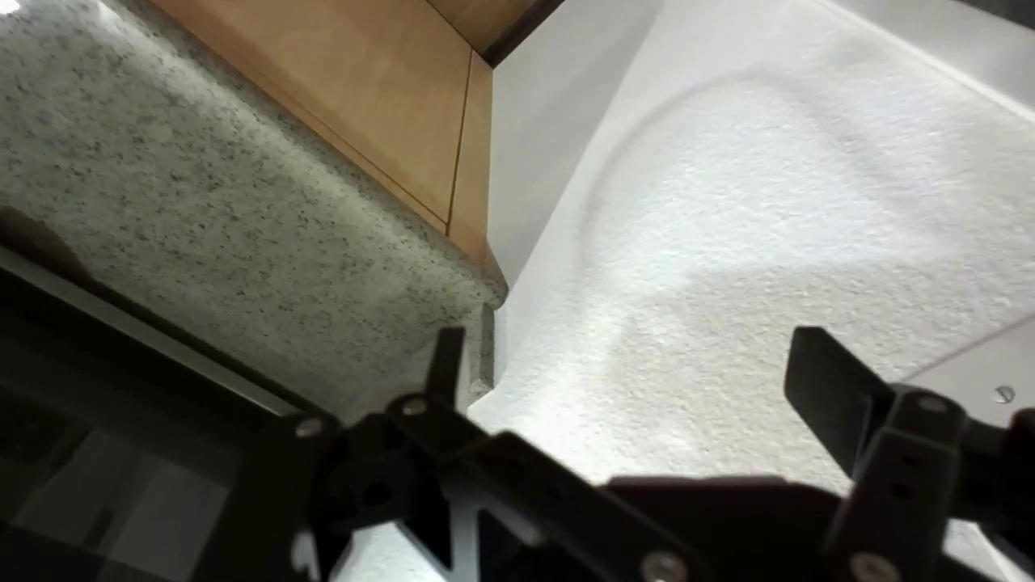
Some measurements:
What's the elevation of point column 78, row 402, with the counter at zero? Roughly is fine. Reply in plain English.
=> Its height is 7 centimetres.
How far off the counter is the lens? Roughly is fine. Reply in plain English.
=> The camera is at 45 centimetres.
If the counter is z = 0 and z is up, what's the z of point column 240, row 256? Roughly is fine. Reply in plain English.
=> It's 0 centimetres up.
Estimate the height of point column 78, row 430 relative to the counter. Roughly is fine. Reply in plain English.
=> It's 9 centimetres up.
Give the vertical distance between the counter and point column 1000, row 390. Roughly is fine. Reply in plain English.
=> It's 29 centimetres up.
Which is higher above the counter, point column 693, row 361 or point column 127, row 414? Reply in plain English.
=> Point column 693, row 361 is higher.
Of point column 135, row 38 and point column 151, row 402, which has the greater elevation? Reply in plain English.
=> Point column 151, row 402 is higher.
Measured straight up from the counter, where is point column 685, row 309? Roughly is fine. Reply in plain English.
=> It's 15 centimetres up.
